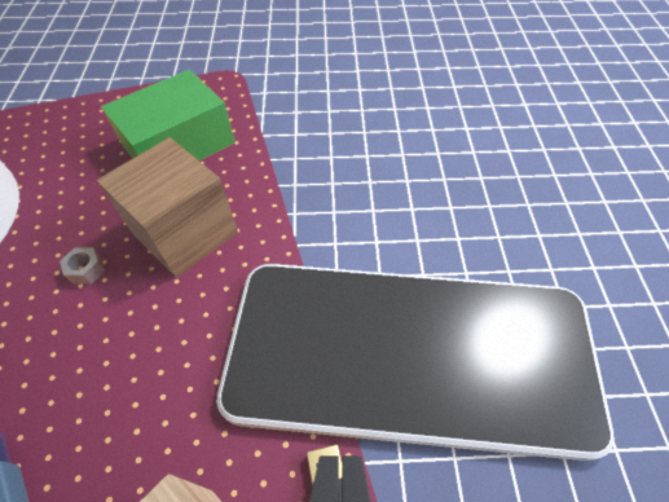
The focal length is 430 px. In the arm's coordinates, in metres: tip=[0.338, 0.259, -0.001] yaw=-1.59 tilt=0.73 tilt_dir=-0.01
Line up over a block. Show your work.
Block: at (172, 117)
Going straight down, the gripper lands at: (341, 497)
Error right in the picture: about -0.094 m
Error up in the picture: about 0.185 m
Picture right, in the arm's axes = (cos(yaw), sin(yaw)) = (cos(-1.59), sin(-1.59)) = (-0.019, -1.000)
Picture up, in the arm's axes = (-sin(yaw), cos(yaw)) = (1.000, -0.019)
Move = error right * picture right + error up * picture up = -0.094 * (-0.019, -1.000) + 0.185 * (1.000, -0.019) = (0.187, 0.090) m
Goal = tip + move = (0.338, 0.259) + (0.187, 0.090) = (0.525, 0.349) m
Length of the move = sqrt(0.187^2 + 0.090^2) = 0.208 m
Lined up before moving (within 0.02 m)? 0.208 >= 0.02, so no
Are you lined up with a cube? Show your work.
Cube: at (171, 205)
Going straight down, the gripper lands at: (341, 497)
Error right in the picture: about -0.074 m
Error up in the picture: about 0.112 m
Picture right, in the arm's axes = (cos(yaw), sin(yaw)) = (cos(-1.59), sin(-1.59)) = (-0.019, -1.000)
Picture up, in the arm's axes = (-sin(yaw), cos(yaw)) = (1.000, -0.019)
Move = error right * picture right + error up * picture up = -0.074 * (-0.019, -1.000) + 0.112 * (1.000, -0.019) = (0.113, 0.072) m
Goal = tip + move = (0.338, 0.259) + (0.113, 0.072) = (0.451, 0.331) m
Length of the move = sqrt(0.113^2 + 0.072^2) = 0.134 m
Lined up (within 0.02 m)? 0.134 >= 0.02, so no
